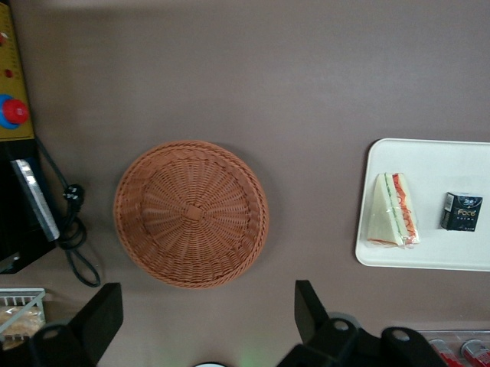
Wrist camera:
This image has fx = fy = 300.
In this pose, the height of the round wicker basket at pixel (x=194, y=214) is 5.8 cm.
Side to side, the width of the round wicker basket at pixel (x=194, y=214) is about 28.7 cm.
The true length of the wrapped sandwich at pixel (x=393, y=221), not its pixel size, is 14.0 cm.
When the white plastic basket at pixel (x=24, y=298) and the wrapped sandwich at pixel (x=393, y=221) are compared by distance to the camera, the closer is the wrapped sandwich.
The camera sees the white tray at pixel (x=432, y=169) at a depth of 58.1 cm.
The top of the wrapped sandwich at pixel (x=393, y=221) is 8.1 cm above the tabletop.
